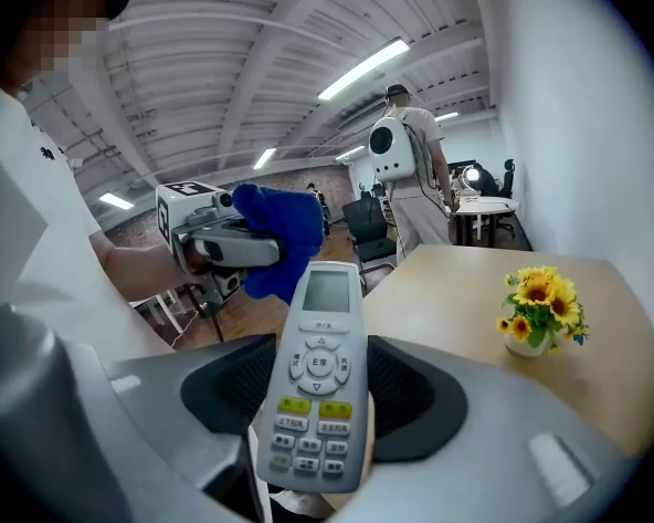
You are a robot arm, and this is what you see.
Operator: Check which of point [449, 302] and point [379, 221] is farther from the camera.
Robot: Point [379, 221]
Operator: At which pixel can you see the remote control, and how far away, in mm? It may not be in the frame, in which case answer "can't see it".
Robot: [317, 376], 74 mm
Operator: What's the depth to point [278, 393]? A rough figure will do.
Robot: 70 mm
